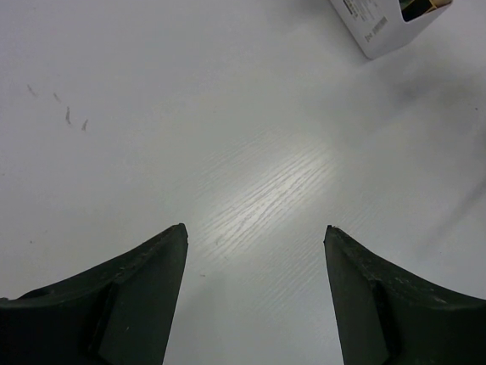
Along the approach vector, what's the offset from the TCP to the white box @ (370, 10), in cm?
33.4cm.
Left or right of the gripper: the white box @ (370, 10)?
Right.
